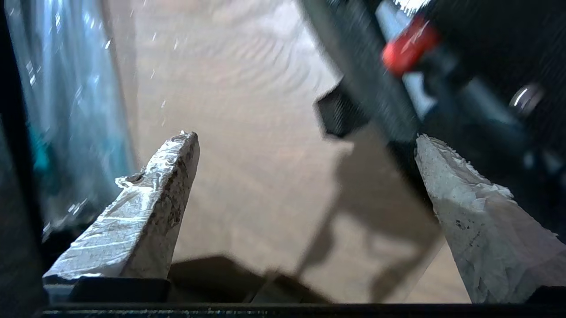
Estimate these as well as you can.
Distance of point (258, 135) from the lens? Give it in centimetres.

approximately 35.4 cm

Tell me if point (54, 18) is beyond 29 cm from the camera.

yes

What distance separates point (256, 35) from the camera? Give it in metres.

approximately 0.309 m

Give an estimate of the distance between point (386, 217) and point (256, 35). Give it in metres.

approximately 0.246 m

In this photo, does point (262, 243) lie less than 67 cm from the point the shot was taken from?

yes

